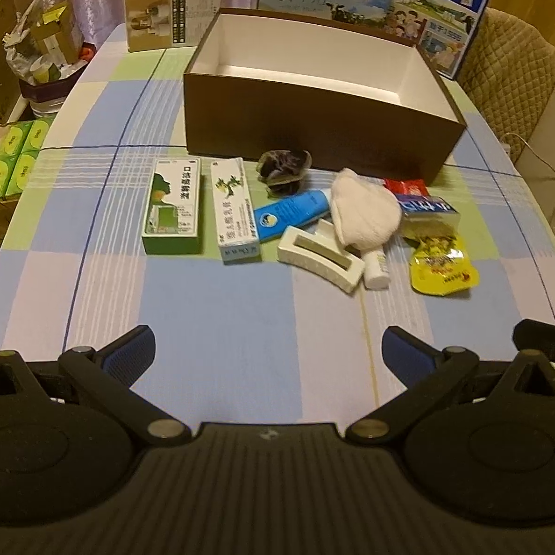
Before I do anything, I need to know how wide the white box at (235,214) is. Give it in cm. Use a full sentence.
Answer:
From the image, the width of the white box at (235,214) is estimated at 3.8 centimeters.
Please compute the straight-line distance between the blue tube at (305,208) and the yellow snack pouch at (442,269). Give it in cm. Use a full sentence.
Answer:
The distance of the blue tube at (305,208) from the yellow snack pouch at (442,269) is about 17.3 centimeters.
